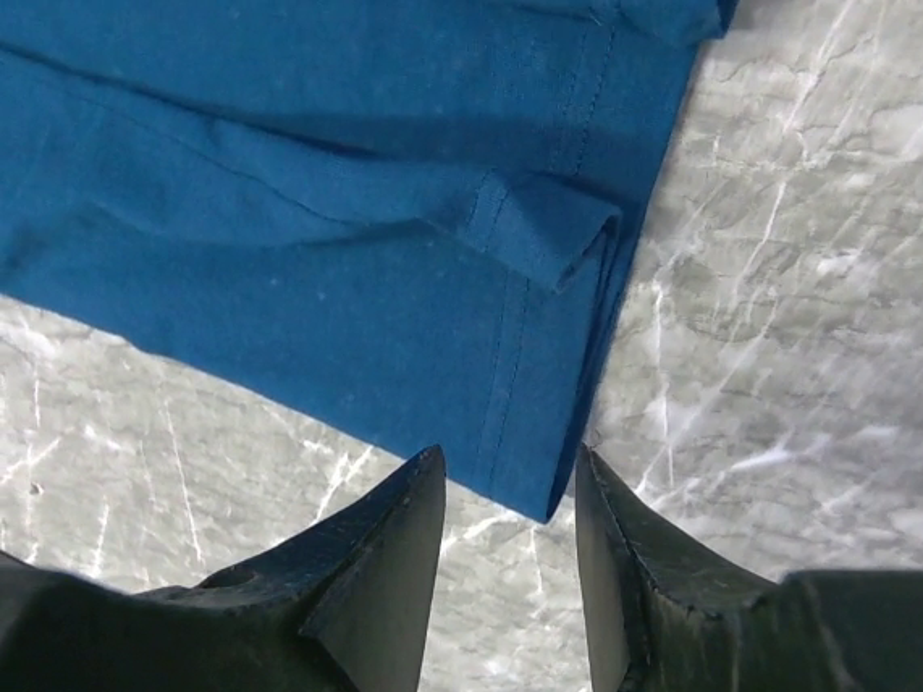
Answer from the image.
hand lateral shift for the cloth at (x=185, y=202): left 10.2 centimetres
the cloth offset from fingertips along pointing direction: 8.6 centimetres
